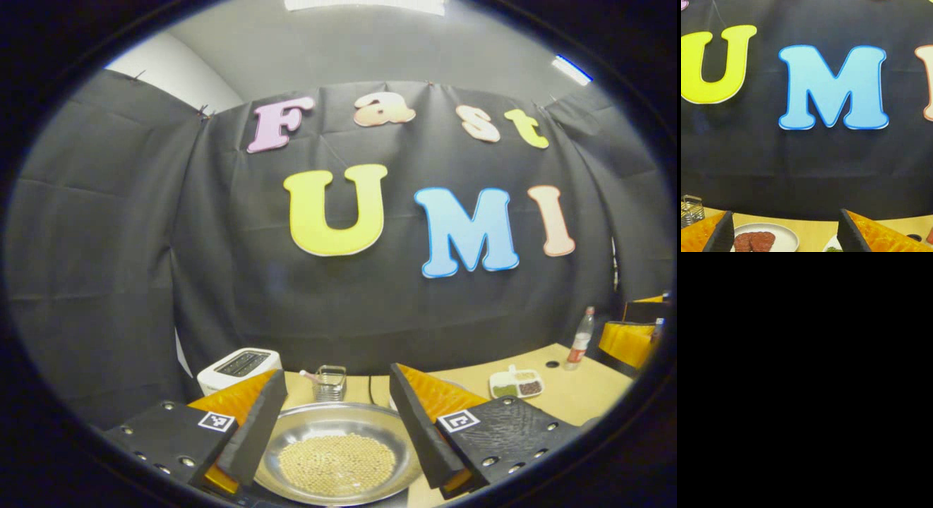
What depth would a depth sensor at the camera report for point 694,191? Write numbers in words. Answer: Seventy-two centimetres
camera to point 851,120 distance pls
Write numbers in words. Answer: Sixty-eight centimetres
Please estimate how far point 834,19 lies from point 769,54. Write numbers in words. Answer: Twenty-seven centimetres
Please report the distance between the lens and point 847,170. Write numbers in words. Answer: Sixty-eight centimetres
